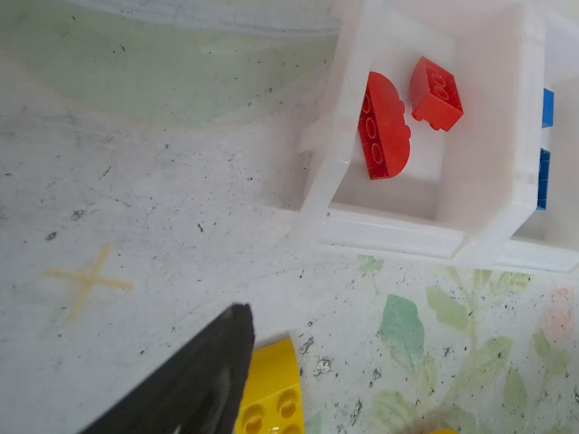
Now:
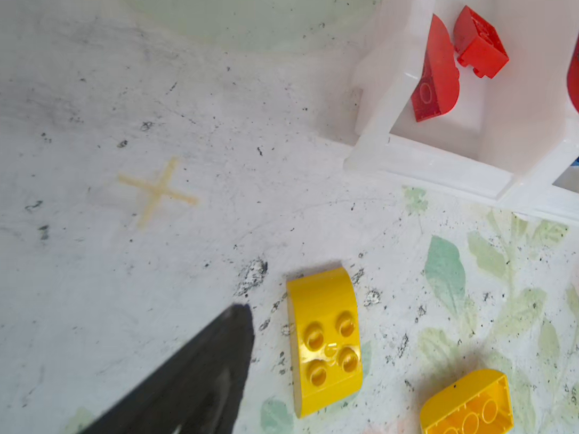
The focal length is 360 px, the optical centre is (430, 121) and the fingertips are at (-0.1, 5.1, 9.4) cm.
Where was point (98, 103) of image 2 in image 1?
[25, 196]
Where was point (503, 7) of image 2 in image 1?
[463, 53]
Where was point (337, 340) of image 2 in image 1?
[278, 422]
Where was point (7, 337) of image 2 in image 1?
out of view
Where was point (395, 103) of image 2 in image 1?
[328, 183]
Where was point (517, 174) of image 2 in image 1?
[470, 233]
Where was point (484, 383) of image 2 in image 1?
out of view
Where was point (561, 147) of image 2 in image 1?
[510, 209]
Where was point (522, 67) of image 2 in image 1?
[477, 121]
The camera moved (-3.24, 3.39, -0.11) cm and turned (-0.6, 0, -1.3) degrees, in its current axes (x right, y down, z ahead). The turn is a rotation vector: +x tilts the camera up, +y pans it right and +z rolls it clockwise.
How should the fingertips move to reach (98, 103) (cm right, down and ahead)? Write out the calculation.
In image 1: (25, 196)
Lens distortion: small
Without the rotation = (25, 196) rotated by (0.6, 0, 1.3) degrees = (24, 183)
Disparity in y = 183 − 103 = 80 px
Pixels from centre = 183 − 121 = 62 px
Depth = (focal length × move down − pixels from centre × move ahead) ÷ disparity = (360 × 3.39 − 62 × (-0.11)) ÷ 80 = (1220.4 − (-6.82)) ÷ 80 = 1227.22 ÷ 80 = 15.3 cm
Right of the camera = (x − centre x) × depth ÷ focal length = (98 − 430) × 15.3 ÷ 360 = -14.1 cm
Down from the camera = (y − centre y) × depth ÷ focal length = (103 − 121) × 15.3 ÷ 360 = -0.8 cm
Offset = (right, down, depth) − fingertips = (-14.1, -0.8, 15.3) − (-0.1, 5.1, 9.4) = (-14.0, -5.9, 5.9) cm
Would closing now pinch that exact spot? no
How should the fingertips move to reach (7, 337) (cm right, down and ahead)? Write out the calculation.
In image 1: out of view, so can't triangulate
Depth by eye ≈ 13.9 cm
Right of the camera ≈ -16.4 cm
Down from the camera ≈ 7.9 cm
Offset = (right, down, depth) − fingertips = (-16.4, 7.9, 13.9) − (-0.1, 5.1, 9.4) = (-16.3, 2.8, 4.5) cm
Would closing now pinch that exact spot? no
